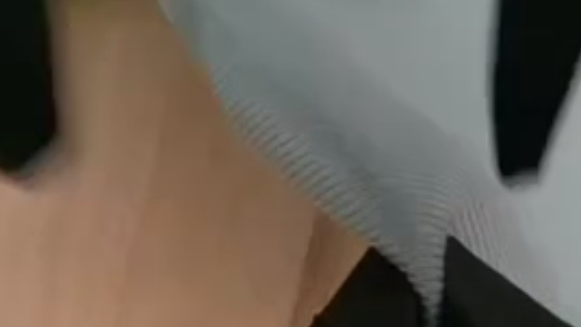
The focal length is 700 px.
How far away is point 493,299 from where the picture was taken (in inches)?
3.12

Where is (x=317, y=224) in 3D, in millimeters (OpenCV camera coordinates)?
(8, 17, 204)

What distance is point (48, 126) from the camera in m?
0.101

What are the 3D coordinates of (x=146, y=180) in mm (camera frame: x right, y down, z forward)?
(-38, 5, 192)

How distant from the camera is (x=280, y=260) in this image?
201 millimetres

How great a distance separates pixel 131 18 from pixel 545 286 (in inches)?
5.88

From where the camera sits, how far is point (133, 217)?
0.191 m

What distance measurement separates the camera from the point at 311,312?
0.204 meters

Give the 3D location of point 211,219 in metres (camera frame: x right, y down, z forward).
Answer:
(-0.021, 0.015, 0.196)

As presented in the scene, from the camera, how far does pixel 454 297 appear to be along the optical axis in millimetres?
81

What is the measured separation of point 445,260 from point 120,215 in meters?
0.117

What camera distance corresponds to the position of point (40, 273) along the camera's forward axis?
0.608ft

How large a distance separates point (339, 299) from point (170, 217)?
11.8 cm

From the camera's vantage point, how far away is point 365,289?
84mm

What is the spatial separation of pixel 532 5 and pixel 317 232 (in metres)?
0.145

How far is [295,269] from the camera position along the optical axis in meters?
0.202

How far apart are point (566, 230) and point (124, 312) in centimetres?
13.9

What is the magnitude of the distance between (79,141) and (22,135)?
0.092 metres
